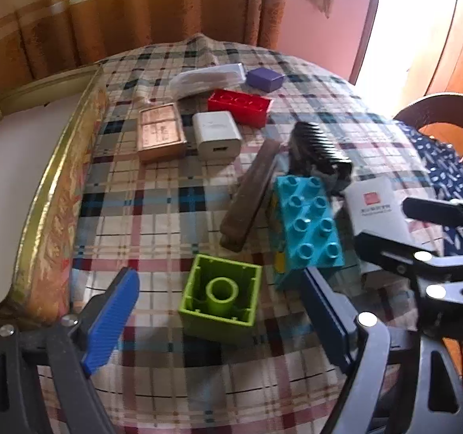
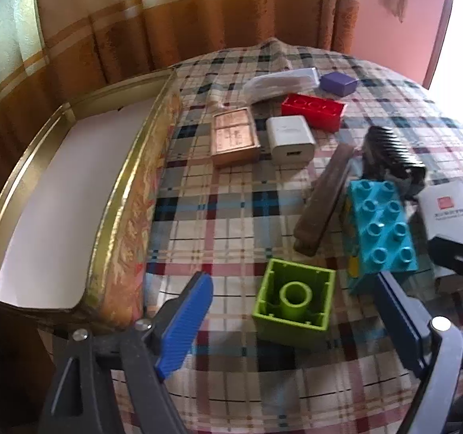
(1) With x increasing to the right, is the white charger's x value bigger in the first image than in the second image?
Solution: no
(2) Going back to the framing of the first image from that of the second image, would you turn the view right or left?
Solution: right
